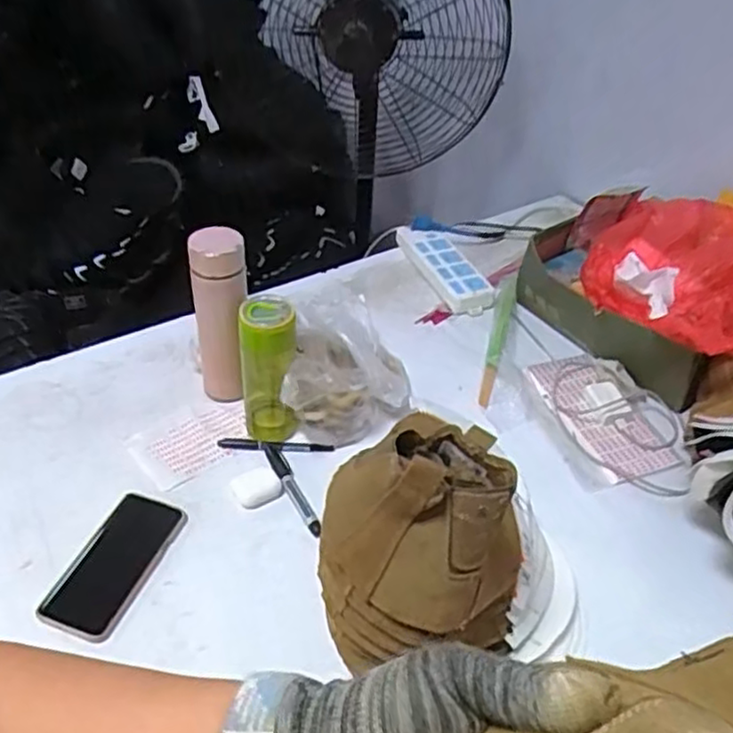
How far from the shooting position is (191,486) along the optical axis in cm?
84.0

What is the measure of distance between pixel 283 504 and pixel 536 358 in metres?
0.464

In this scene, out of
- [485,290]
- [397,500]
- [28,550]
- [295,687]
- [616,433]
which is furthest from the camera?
[485,290]

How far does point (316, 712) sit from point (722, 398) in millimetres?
788

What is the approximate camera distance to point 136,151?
187.8cm

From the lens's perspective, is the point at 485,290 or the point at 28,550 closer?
the point at 28,550

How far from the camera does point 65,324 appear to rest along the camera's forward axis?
5.243ft

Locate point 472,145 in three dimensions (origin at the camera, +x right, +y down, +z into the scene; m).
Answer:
(0.237, -0.493, 1.563)

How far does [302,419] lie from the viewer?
906 mm

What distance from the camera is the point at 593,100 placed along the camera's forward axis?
1.486 m

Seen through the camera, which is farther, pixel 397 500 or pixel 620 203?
pixel 620 203

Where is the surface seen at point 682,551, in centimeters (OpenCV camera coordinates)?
(36.8, 21.5, 81.6)

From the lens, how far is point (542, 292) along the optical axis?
3.619 ft

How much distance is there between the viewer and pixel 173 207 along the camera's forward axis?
185.1cm

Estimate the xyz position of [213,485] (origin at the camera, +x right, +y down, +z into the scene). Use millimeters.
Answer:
(-182, 142, 836)

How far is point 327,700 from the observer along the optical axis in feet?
0.937

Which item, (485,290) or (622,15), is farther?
(622,15)

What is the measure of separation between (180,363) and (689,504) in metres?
0.700

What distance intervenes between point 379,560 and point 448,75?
3.881 ft

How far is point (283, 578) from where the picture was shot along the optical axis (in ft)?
2.488

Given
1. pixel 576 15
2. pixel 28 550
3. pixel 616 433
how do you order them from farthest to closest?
pixel 576 15
pixel 616 433
pixel 28 550

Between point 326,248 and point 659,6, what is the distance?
3.362 feet

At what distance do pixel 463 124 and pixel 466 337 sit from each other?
2.115ft
